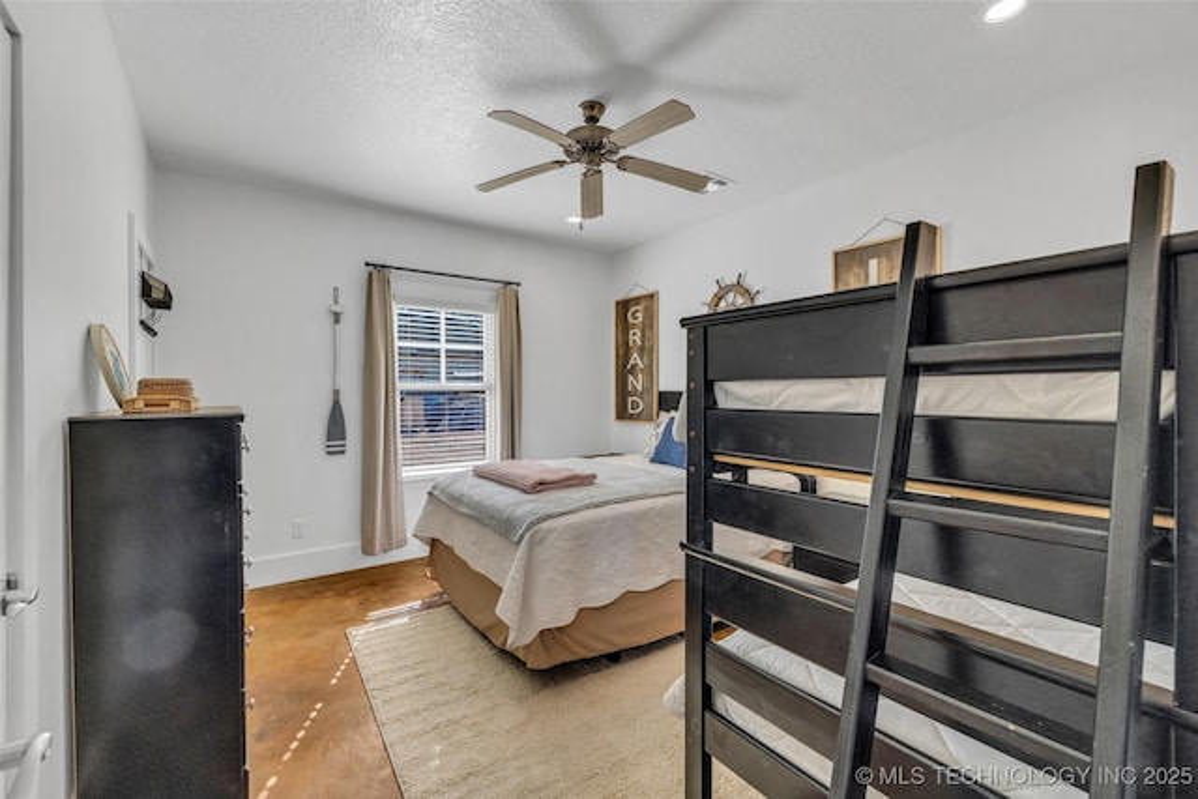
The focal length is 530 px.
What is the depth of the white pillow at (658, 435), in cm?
403.9
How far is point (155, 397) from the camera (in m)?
1.670
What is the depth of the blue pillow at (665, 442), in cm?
381.2
